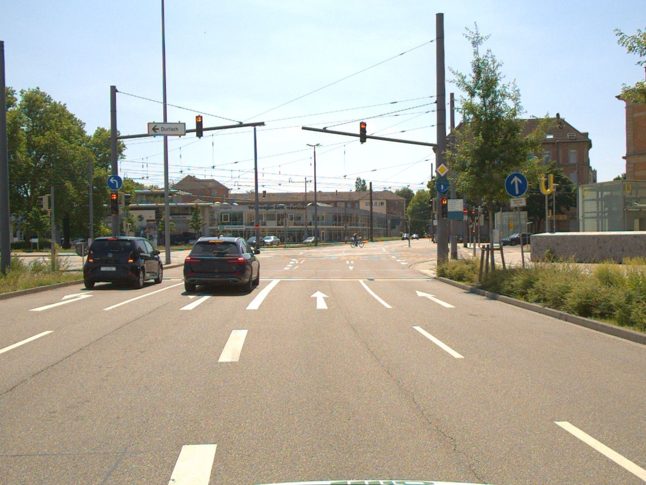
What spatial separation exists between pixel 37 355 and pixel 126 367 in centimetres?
152

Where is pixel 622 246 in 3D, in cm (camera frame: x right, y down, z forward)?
(1328, 17, 2844)

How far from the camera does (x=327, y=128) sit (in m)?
28.0

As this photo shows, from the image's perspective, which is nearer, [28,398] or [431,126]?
[28,398]

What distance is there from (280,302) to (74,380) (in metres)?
8.59

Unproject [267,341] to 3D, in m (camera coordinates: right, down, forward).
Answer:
(-0.83, 1.41, 9.86)

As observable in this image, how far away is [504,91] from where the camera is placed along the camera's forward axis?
2014 cm

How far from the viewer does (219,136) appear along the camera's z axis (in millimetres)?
32379

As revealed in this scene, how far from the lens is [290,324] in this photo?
11.7 metres

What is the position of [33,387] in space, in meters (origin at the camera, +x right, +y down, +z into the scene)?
(-2.91, 1.39, 6.69)

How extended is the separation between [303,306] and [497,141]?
9.25 meters

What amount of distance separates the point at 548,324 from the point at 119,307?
885 centimetres

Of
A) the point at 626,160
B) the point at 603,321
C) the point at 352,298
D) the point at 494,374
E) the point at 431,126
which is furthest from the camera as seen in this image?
the point at 626,160

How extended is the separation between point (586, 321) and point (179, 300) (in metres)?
9.39

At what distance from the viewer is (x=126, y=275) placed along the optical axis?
1885 centimetres

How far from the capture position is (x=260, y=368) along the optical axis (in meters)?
7.83

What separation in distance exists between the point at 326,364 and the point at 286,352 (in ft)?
3.51

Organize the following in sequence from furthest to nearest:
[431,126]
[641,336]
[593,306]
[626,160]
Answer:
1. [626,160]
2. [431,126]
3. [593,306]
4. [641,336]

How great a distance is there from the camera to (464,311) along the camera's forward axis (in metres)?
13.7

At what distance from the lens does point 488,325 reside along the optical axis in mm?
11573

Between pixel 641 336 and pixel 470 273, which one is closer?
pixel 641 336

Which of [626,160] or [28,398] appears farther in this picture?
[626,160]

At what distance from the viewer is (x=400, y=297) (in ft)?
56.5
